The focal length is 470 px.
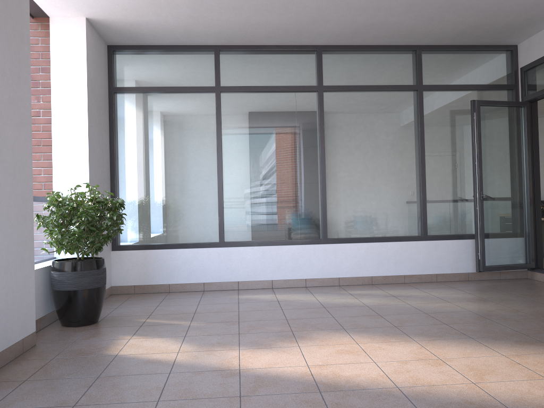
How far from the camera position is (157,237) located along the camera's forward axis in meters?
5.53

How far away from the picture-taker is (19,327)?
3132mm

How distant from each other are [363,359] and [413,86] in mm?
3940

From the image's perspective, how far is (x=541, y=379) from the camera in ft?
8.06

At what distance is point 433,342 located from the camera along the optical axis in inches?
124

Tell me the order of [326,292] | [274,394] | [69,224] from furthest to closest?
[326,292], [69,224], [274,394]

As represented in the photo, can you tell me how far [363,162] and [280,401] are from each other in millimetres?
3911

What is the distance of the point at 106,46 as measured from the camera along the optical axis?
546 cm

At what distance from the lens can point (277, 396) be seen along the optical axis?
2.32 metres

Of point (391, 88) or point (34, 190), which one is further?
point (391, 88)

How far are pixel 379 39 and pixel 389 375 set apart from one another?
13.7ft

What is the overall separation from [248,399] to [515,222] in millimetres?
4567

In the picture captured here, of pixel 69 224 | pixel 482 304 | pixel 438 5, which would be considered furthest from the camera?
pixel 438 5

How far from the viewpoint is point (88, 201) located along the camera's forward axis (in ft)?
13.7

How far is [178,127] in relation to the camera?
5.57 m

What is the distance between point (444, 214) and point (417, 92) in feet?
5.05

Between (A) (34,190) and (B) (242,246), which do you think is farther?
(B) (242,246)

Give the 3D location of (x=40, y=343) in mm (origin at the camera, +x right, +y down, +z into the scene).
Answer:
(-1673, 1010, 3398)

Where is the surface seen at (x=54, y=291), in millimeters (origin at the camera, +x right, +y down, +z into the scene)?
(-1784, 721, 3863)

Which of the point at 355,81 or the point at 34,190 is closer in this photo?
the point at 34,190

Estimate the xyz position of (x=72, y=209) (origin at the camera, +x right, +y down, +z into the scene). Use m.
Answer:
(-1.63, 0.05, 3.85)

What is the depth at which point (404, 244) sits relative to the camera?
18.7ft

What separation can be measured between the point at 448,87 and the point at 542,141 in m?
4.65
